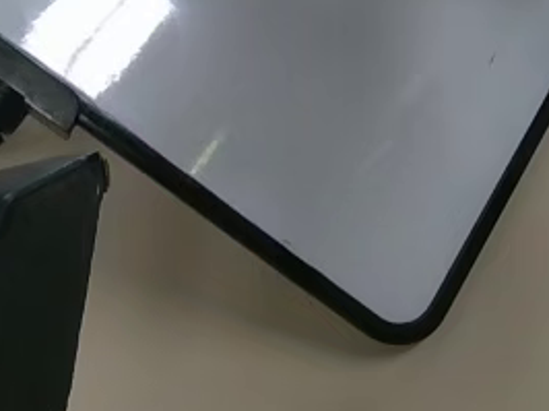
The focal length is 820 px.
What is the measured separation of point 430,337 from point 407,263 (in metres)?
0.027

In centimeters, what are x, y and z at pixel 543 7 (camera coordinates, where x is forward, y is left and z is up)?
(17.8, -6.1, 4.5)

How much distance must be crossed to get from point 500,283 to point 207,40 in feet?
0.276

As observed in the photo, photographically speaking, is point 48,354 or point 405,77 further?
point 405,77

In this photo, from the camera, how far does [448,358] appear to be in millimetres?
177

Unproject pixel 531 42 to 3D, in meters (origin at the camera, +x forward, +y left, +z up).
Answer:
(0.176, -0.057, 0.036)

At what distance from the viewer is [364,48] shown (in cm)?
16.5

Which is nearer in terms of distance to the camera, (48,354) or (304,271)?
(48,354)

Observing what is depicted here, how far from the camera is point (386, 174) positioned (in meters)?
0.163

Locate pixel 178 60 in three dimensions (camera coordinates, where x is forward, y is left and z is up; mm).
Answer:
(154, 18, 28)

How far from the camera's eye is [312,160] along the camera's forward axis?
0.159 m

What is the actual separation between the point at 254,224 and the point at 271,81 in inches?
1.11

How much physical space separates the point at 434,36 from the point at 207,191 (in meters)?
0.060

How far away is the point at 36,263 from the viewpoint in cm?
8.1

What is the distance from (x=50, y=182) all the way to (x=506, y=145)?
112 millimetres

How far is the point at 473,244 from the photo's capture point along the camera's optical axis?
0.541ft

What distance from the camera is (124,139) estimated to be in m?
0.150

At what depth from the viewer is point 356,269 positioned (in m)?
0.159

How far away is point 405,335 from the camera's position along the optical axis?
0.159 m

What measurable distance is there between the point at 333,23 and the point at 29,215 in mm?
99
